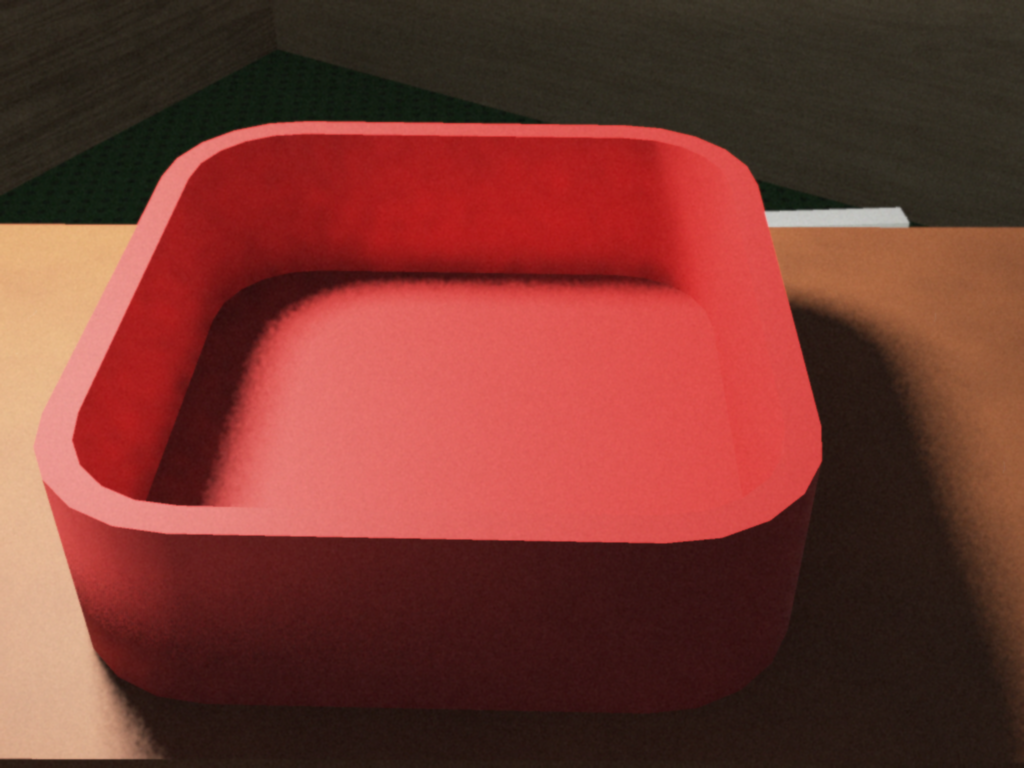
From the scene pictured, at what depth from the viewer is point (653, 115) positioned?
347.4 cm

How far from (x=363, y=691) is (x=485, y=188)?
0.159 metres

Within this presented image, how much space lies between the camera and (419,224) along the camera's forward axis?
0.365 metres

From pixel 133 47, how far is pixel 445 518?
3.630m

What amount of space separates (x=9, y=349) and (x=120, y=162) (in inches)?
130.77

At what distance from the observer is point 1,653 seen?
26.4cm

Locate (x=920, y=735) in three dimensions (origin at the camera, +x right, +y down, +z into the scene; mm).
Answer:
(80, 69, 248)

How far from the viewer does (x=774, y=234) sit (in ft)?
1.305

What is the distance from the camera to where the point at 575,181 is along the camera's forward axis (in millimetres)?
355

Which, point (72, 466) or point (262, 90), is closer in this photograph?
point (72, 466)

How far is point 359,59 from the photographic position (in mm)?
3931

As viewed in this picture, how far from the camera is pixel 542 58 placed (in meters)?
3.568

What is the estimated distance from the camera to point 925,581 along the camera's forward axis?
0.280 metres

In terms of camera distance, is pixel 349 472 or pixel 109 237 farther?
pixel 109 237

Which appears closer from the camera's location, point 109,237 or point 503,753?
point 503,753

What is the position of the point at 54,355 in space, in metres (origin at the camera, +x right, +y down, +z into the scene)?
(-0.125, -0.008, 0.346)

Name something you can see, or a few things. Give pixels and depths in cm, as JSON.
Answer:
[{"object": "tray", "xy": [439, 393], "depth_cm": 32.8}]
